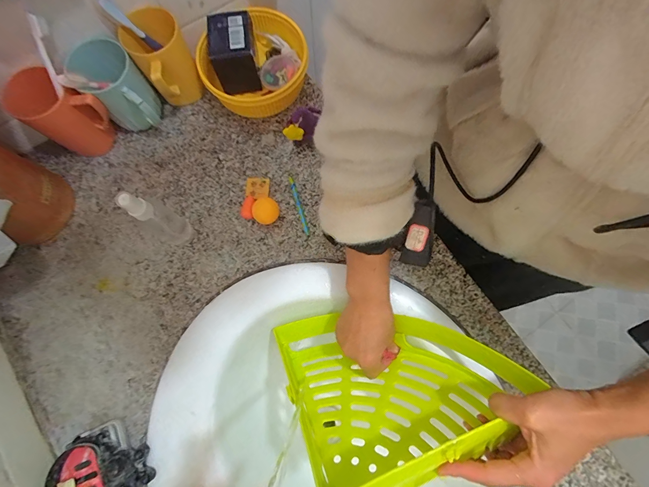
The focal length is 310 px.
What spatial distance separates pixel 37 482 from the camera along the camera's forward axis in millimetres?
365

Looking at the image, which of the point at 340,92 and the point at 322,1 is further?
the point at 322,1

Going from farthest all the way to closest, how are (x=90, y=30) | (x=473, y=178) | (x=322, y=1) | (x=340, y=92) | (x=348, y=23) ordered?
(x=322, y=1), (x=90, y=30), (x=473, y=178), (x=340, y=92), (x=348, y=23)

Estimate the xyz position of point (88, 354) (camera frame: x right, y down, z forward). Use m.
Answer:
(-0.326, 0.154, 0.429)

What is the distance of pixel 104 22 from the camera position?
0.422 metres

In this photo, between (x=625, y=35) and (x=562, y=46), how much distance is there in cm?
2.3

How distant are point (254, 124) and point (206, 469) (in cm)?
49.5

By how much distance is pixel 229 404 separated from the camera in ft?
1.416

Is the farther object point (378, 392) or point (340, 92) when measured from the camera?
point (378, 392)

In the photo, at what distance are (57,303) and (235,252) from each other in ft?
0.854

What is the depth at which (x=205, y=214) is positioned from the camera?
0.474m

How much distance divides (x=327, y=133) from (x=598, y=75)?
185 millimetres

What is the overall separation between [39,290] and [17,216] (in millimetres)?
112

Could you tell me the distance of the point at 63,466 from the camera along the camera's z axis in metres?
0.377

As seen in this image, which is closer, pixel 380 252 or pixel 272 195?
pixel 380 252

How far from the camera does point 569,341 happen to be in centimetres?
109.9

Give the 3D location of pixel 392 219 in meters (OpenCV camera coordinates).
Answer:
(0.068, -0.024, 0.308)

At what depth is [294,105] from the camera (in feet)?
1.694

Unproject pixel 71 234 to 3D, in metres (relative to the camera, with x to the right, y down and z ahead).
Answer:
(-0.378, -0.013, 0.464)

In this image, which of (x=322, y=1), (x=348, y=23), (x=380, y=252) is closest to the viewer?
(x=348, y=23)

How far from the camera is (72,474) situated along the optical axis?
1.235ft

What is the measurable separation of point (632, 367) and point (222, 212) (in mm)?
1407

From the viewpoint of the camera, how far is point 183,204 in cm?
47.6
